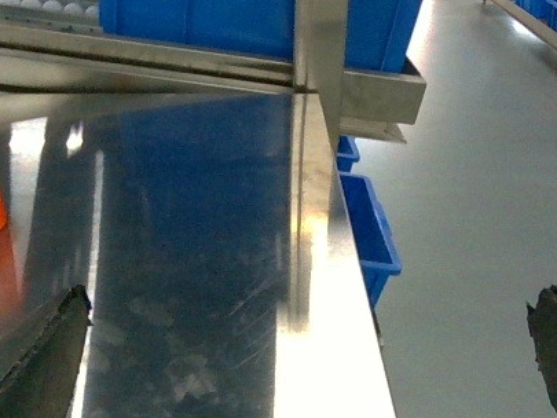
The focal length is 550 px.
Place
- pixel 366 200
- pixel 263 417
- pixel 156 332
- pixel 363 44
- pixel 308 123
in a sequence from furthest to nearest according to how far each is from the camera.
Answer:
pixel 366 200, pixel 363 44, pixel 308 123, pixel 156 332, pixel 263 417

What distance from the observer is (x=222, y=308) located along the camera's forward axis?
0.397m

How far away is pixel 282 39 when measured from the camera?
78.8cm

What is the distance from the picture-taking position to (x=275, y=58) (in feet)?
2.568

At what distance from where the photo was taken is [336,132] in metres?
0.767

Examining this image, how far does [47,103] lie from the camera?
2.282 ft

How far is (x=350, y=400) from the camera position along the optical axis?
0.336 meters

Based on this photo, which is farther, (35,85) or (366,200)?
(366,200)

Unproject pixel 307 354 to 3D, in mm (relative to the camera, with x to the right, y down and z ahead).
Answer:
(19, 95, 364)

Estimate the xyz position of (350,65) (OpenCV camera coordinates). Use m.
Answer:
(0.106, -0.215, 0.810)

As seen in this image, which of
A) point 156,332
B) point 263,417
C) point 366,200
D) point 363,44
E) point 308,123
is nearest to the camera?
point 263,417

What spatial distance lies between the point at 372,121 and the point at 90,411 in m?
0.623

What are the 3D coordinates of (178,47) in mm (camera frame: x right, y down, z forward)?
(-142, -229, 756)

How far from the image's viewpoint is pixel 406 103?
81.6cm

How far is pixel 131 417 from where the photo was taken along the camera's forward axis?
0.320m

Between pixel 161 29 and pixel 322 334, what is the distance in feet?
1.875

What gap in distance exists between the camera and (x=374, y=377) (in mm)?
351

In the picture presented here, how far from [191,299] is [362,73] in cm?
50.6

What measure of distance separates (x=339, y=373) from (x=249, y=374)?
0.056 meters

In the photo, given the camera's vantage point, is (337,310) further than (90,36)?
No

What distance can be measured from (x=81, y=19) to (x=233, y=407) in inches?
31.05

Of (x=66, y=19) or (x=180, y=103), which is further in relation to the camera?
(x=66, y=19)

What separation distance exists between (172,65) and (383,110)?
0.317m
